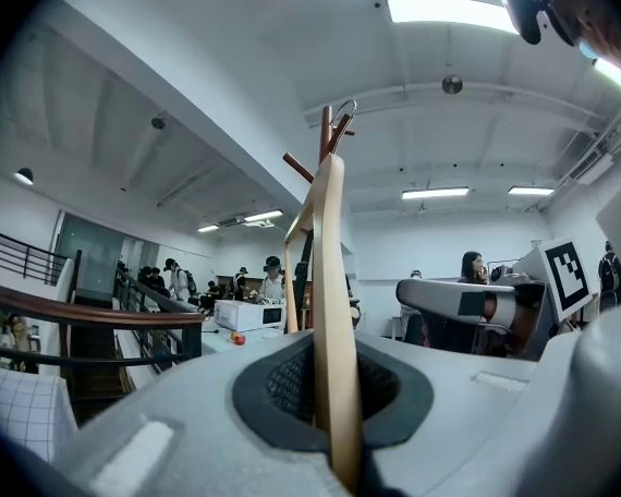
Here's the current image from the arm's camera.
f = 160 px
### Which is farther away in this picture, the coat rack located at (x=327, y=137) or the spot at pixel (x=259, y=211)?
the spot at pixel (x=259, y=211)

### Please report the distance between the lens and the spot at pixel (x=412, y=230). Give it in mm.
3594 millimeters

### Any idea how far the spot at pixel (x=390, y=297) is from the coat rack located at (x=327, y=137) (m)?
3.982 meters

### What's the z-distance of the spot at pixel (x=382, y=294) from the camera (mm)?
3658 millimeters

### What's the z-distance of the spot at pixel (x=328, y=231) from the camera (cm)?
10.0 centimeters

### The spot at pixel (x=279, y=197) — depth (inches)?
67.6 inches

